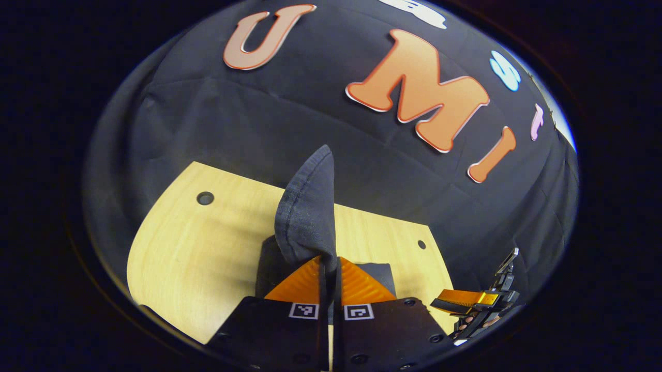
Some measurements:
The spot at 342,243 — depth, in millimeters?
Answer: ~471 mm.
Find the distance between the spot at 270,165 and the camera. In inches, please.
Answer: ~20.0 in.
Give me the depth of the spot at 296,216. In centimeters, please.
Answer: ~12.9 cm.
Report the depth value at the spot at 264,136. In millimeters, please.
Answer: ~439 mm.
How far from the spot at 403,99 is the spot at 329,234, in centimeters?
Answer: ~38.5 cm.
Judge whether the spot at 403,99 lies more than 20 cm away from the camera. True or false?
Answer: True.
